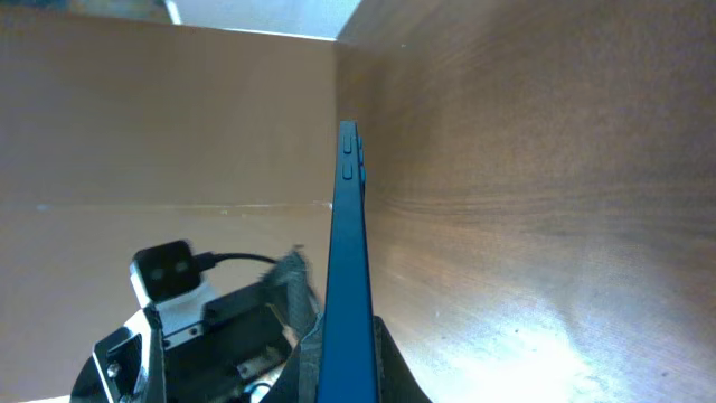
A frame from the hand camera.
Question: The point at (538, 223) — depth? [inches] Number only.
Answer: 12.3

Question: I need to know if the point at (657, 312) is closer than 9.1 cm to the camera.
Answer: no

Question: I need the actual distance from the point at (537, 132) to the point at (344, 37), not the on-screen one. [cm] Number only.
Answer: 65.3

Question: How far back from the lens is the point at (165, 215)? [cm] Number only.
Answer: 80.5

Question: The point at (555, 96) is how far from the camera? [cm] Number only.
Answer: 29.5

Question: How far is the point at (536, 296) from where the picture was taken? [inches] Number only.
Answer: 12.5

